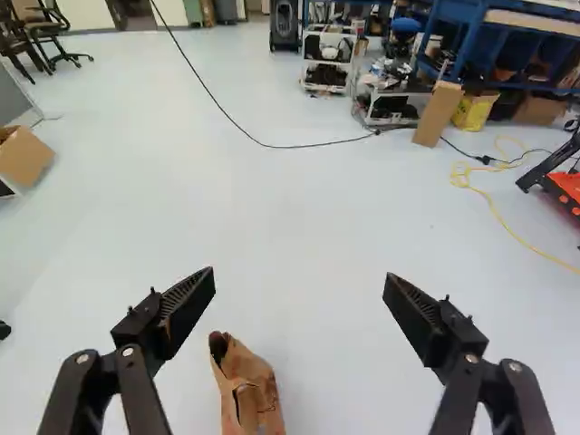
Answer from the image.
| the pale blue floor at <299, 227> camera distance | 1.3 m |
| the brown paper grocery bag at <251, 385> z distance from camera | 0.6 m |
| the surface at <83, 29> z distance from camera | 4.6 m |
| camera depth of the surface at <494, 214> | 1.4 m |
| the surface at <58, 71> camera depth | 3.1 m |
